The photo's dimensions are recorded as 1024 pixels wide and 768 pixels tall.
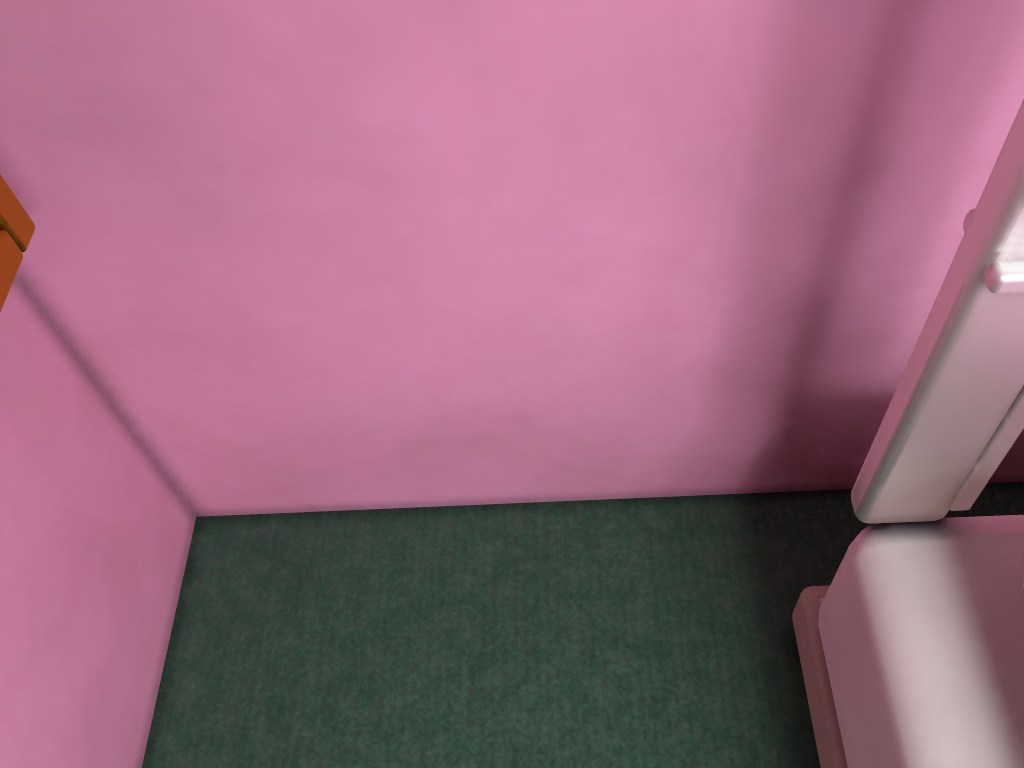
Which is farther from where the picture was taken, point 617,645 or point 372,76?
point 617,645

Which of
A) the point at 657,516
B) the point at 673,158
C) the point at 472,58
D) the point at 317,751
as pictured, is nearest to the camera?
the point at 472,58

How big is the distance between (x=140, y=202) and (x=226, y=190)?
4.90 inches

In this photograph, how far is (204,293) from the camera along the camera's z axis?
4.669 feet

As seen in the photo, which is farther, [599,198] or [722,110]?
[599,198]

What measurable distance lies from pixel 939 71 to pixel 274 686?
4.938 ft

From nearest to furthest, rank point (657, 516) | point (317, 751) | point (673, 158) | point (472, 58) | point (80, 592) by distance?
point (472, 58), point (673, 158), point (80, 592), point (317, 751), point (657, 516)

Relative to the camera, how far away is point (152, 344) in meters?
1.524

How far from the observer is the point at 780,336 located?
151.5cm

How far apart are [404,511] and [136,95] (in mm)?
1070

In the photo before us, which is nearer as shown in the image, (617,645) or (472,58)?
(472,58)

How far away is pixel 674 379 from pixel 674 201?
0.417 m

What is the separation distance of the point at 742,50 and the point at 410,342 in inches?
27.39

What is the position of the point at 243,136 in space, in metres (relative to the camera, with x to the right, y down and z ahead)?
(-0.341, -0.315, 1.182)

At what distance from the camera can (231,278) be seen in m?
1.396

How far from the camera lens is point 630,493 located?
76.08 inches

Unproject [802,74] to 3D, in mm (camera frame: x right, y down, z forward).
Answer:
(347, -370, 1112)

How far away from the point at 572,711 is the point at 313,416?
2.353 ft

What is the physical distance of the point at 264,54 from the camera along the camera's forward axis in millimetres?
1086

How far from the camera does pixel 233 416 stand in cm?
169.5

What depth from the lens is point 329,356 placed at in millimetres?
1552

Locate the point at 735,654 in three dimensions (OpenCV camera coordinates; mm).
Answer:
(418, 506, 1739)

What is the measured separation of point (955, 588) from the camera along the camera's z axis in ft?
4.053
